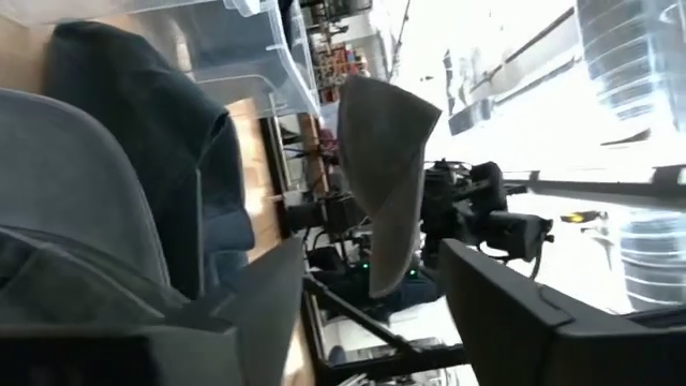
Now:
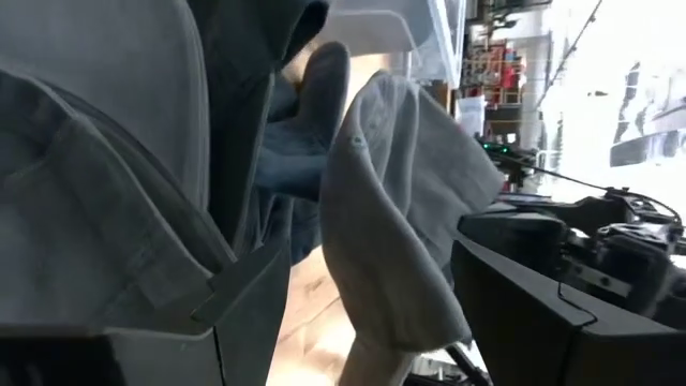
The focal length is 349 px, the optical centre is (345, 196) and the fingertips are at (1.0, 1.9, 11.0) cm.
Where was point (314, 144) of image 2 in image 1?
[227, 203]
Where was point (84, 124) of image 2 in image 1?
[52, 251]
